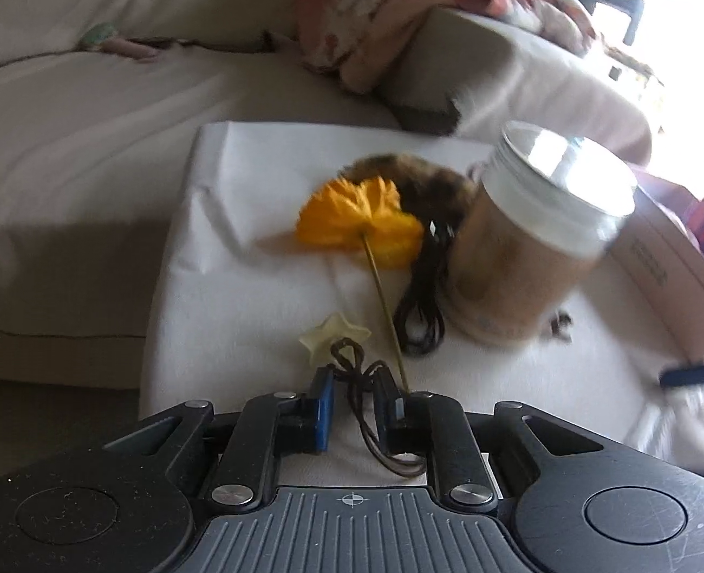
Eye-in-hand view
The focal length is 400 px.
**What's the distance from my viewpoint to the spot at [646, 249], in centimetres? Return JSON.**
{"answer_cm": 28.2}

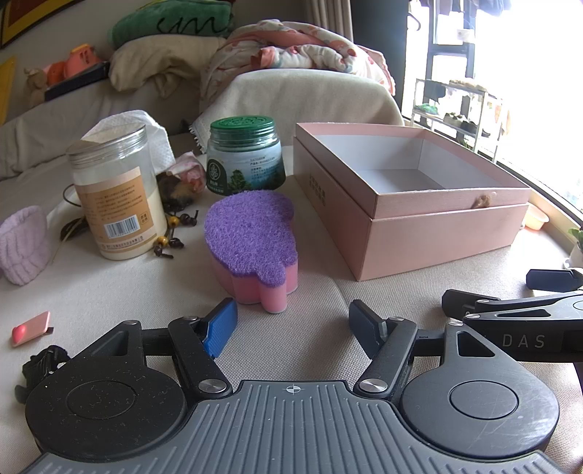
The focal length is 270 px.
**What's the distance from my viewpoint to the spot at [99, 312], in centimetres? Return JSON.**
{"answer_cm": 15.2}

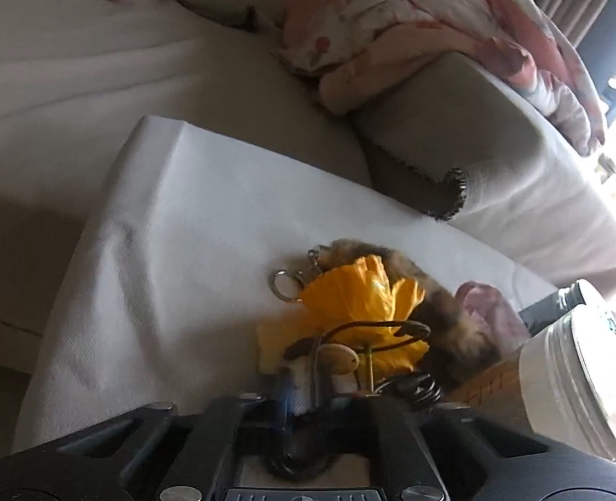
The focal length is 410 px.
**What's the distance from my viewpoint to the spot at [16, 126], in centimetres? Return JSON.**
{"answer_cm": 27.1}

